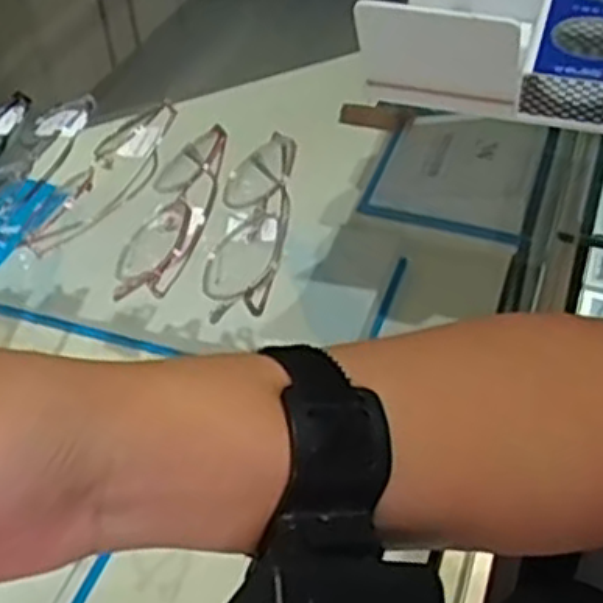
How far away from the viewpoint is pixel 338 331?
2.331 feet

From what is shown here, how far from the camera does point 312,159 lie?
94.4 centimetres

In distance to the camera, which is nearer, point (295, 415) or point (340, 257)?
point (295, 415)

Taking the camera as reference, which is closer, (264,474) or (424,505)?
(264,474)

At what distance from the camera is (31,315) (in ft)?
2.52

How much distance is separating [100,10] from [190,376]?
1.94 metres

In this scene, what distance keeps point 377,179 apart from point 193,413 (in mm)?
590

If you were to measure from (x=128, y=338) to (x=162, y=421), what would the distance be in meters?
0.48

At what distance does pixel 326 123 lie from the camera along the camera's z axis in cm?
94.8

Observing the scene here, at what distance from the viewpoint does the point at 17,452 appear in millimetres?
233

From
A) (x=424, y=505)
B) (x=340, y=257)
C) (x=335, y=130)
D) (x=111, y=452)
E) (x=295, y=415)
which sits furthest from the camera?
(x=335, y=130)

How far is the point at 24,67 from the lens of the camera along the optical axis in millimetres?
1960

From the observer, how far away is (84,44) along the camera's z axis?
207.3 centimetres

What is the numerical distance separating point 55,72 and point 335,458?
193.2cm

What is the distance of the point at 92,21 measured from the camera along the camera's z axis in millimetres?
2043

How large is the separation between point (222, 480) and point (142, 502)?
0.080ft

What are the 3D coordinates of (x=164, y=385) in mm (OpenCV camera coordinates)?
(-41, 25, 275)

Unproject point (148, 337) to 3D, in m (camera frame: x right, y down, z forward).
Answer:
(-0.122, 0.028, 0.734)

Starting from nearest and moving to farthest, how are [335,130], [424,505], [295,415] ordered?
1. [295,415]
2. [424,505]
3. [335,130]

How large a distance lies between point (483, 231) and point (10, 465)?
2.089 feet

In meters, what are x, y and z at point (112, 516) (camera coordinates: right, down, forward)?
(-0.055, 0.063, 0.272)

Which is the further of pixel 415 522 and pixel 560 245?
pixel 560 245

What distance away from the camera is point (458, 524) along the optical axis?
329 mm
